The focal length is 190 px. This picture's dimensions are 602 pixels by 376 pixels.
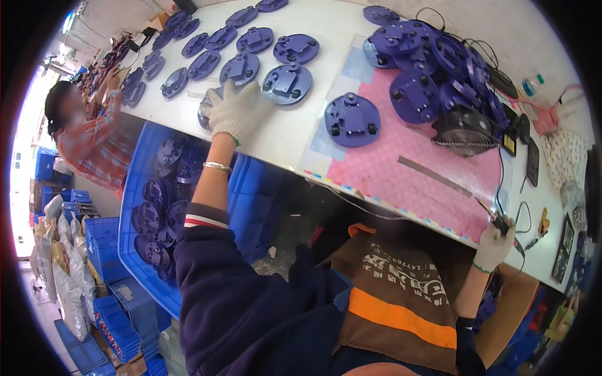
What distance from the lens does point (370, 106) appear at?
1.093ft

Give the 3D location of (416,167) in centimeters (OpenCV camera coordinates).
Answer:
(21.7, -5.2, 33.4)

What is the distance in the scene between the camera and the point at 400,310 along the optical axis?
0.206 meters

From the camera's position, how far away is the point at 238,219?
49.3 cm

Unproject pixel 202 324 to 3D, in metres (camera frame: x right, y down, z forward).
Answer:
(-0.108, 0.136, 0.144)

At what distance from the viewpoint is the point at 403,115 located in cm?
32.5

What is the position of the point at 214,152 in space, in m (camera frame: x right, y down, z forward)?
(-0.170, -0.076, 0.323)

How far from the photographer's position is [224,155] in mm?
324

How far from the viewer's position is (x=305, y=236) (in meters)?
1.066

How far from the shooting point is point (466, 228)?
0.312 metres

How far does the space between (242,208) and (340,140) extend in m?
0.313

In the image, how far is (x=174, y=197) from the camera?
521 mm

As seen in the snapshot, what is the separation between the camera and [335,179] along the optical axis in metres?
0.356
